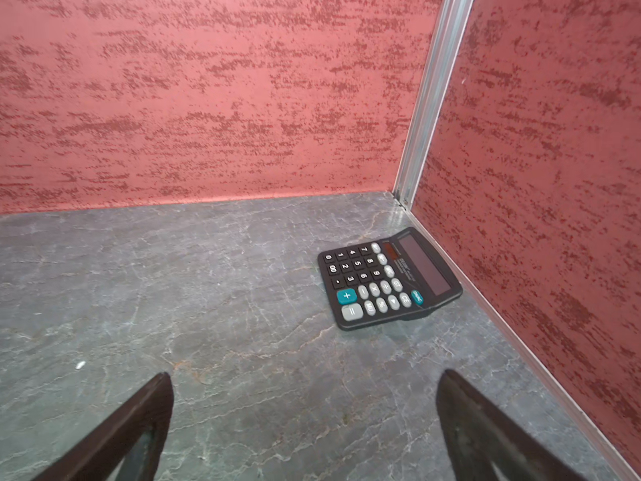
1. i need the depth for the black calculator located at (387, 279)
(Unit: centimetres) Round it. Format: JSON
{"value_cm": 34}
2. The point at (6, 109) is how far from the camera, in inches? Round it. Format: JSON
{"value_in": 14}
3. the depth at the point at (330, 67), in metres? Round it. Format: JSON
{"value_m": 0.43}
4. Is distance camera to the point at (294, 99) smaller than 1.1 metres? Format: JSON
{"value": true}
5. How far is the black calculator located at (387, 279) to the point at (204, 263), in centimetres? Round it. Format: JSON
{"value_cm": 24}
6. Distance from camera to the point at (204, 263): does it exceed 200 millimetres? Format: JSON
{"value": true}
